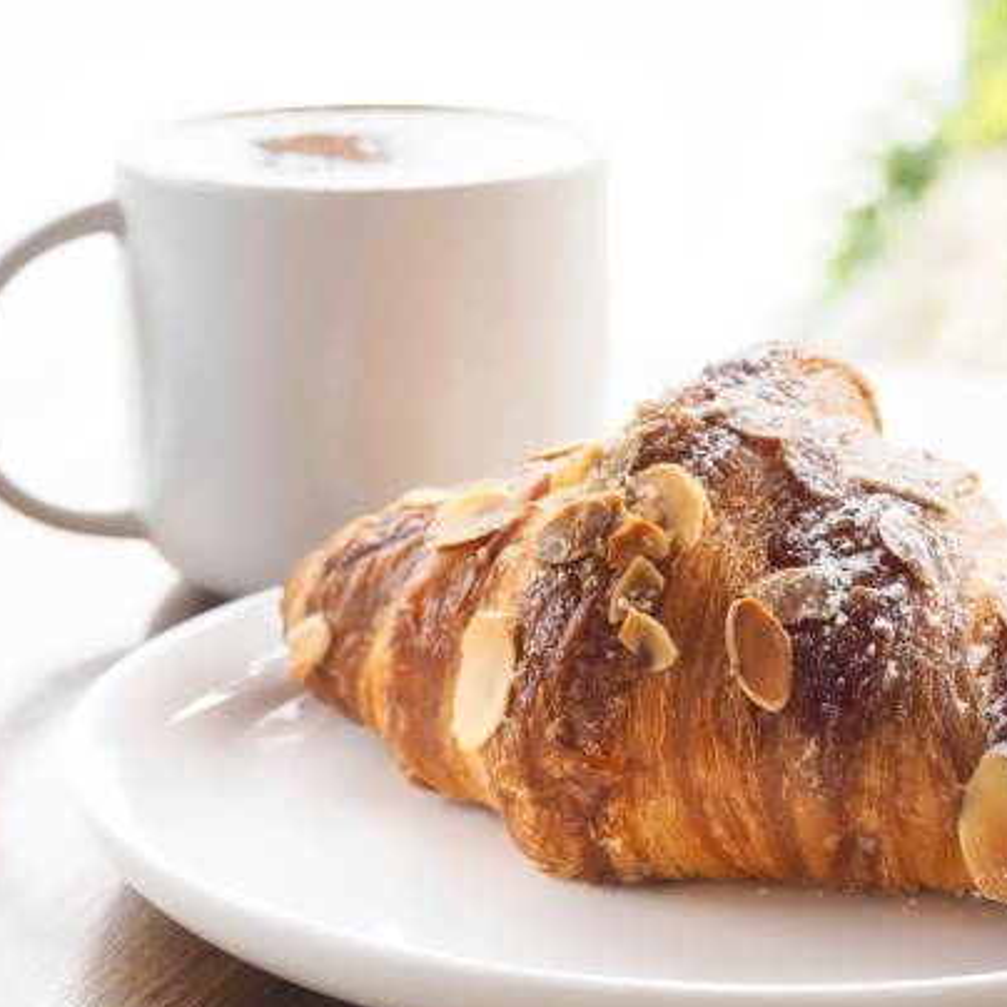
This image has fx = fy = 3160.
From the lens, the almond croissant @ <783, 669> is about 0.44 m away.
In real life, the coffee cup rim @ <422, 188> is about 0.09 m long.
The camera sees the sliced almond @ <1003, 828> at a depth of 0.43 m.
